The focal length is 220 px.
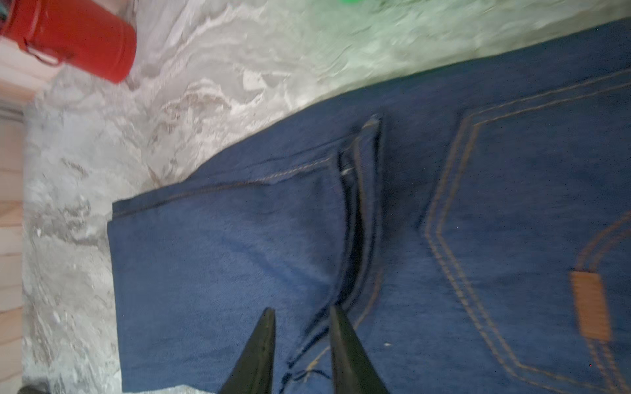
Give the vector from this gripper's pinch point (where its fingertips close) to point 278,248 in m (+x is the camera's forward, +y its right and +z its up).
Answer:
(0.069, -0.015, 0.012)

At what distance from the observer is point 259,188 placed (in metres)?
0.187

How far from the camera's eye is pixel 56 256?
0.427 metres

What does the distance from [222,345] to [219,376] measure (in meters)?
0.028

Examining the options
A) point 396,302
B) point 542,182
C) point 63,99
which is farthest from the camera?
point 63,99

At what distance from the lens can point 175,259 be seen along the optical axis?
23.8 centimetres

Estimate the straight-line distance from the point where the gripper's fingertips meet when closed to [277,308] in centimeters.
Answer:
10.4

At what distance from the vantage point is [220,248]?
20.8 centimetres

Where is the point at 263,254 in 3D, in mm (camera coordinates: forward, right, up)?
(173, -29, -45)

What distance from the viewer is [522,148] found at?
121 millimetres

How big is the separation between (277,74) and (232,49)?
73 millimetres

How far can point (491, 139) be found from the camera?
0.127 metres

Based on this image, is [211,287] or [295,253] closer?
[295,253]

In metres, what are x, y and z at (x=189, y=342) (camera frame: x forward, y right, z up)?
(0.228, -0.114, -0.145)

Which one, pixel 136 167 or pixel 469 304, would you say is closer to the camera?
pixel 469 304

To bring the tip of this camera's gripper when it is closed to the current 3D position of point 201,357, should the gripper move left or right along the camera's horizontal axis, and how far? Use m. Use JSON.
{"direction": "left", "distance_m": 0.098}

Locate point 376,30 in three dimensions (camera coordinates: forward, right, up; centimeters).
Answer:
(18.0, 6.2, 12.5)

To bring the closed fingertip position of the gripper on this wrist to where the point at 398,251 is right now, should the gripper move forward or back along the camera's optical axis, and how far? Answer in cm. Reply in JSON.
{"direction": "forward", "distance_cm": 6.1}

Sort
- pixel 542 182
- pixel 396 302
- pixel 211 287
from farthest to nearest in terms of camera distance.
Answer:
1. pixel 211 287
2. pixel 396 302
3. pixel 542 182

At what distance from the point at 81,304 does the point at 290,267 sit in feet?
1.452

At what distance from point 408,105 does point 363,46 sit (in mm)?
74

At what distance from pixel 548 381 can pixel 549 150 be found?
0.114 meters

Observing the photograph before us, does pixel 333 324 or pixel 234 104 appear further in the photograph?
pixel 234 104

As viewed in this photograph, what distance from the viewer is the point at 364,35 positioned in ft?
0.603

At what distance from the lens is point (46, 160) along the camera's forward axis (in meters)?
0.471

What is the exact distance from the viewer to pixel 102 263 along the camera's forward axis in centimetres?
34.9

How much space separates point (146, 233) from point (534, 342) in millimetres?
333
